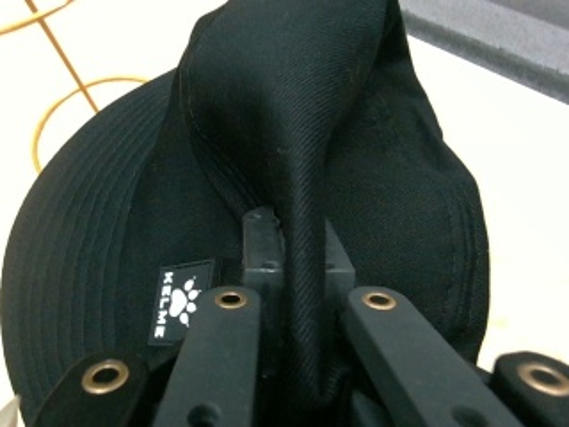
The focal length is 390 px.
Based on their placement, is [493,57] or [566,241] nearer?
[566,241]

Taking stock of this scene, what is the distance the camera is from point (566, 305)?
323 mm

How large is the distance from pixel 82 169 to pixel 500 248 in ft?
1.08

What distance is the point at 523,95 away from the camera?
1.379 ft

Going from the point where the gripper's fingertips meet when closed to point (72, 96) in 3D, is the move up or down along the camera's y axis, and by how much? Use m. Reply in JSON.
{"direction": "up", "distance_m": 0.138}

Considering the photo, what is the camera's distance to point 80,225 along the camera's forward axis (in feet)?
0.53

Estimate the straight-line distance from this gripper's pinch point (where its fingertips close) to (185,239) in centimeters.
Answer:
5.0

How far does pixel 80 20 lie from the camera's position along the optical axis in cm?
47.6

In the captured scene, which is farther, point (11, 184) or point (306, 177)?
point (11, 184)

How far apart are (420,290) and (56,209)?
0.503ft

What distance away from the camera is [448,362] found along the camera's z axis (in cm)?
6.1

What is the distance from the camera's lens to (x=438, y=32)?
135.8cm

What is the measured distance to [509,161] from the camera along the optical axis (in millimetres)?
384

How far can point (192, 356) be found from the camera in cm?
5.9

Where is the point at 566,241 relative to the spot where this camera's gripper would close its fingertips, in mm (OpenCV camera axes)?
(239, 17, 236)

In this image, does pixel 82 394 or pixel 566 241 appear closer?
pixel 82 394

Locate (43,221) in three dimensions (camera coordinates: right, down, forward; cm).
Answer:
(-10.6, 0.4, 16.1)

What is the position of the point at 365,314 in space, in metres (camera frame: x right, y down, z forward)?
(0.015, 0.019, 0.073)

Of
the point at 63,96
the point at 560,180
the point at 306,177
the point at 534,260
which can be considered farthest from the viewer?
the point at 63,96

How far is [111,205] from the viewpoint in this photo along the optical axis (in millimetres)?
167

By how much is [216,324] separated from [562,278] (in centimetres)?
35.8

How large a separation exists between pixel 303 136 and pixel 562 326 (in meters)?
0.32

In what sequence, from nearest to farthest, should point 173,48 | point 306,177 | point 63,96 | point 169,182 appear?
point 306,177
point 169,182
point 63,96
point 173,48

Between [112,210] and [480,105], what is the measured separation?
0.39 m

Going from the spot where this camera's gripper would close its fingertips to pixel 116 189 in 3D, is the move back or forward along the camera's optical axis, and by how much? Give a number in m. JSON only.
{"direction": "forward", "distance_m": 0.058}

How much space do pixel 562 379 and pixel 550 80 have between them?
4.892ft

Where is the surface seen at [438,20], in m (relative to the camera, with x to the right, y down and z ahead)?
(0.529, -0.670, 1.384)
